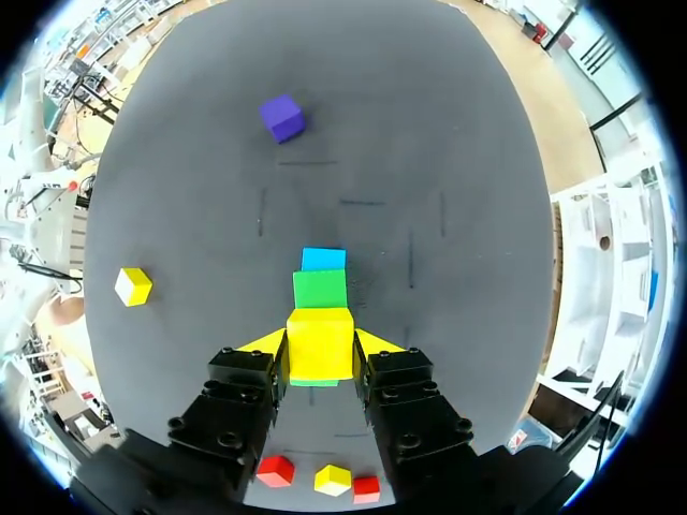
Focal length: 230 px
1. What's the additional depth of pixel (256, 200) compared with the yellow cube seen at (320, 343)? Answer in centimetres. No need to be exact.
approximately 10 centimeters
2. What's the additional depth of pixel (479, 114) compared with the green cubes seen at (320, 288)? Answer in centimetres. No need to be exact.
approximately 6 centimeters
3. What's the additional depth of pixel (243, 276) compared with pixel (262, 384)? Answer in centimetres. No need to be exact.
approximately 12 centimeters
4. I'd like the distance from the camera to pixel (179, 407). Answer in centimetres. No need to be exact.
approximately 18 centimeters
